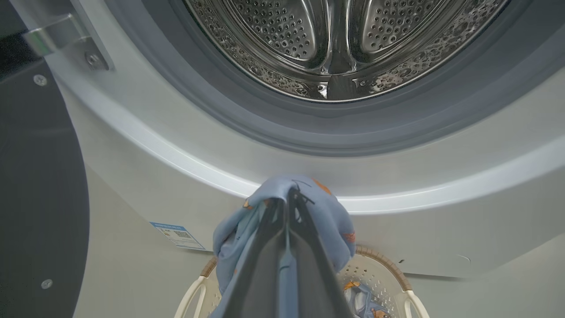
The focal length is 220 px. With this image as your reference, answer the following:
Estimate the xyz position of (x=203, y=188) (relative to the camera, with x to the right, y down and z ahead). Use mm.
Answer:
(-98, 24, 262)

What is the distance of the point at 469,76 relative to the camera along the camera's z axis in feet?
0.564

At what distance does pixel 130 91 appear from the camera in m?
0.189

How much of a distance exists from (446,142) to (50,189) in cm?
31.6

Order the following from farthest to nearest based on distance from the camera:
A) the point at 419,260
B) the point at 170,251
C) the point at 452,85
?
the point at 170,251 > the point at 419,260 > the point at 452,85

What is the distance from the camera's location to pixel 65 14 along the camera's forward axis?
0.453 ft

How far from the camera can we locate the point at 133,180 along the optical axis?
0.874ft

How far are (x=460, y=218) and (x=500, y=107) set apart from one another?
5.37 inches

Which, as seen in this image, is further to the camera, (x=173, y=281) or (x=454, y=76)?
(x=173, y=281)

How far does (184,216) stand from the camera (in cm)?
32.4

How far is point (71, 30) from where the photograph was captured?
142mm

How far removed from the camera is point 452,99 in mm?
174

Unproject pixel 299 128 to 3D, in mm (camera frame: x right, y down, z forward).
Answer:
(15, -39, 210)

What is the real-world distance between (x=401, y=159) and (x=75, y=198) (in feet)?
0.935

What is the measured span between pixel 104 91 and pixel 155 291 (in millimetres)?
408

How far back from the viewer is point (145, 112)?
206 mm

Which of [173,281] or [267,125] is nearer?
[267,125]

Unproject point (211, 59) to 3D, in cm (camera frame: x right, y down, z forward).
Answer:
(-7.1, -10.7, 20.9)

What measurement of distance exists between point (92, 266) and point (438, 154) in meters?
0.662

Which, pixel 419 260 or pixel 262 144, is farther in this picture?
pixel 419 260

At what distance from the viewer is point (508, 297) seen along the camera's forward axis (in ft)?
1.328

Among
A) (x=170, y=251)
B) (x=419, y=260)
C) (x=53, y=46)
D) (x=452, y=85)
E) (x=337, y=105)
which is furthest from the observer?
(x=170, y=251)

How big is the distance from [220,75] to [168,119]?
0.220 feet
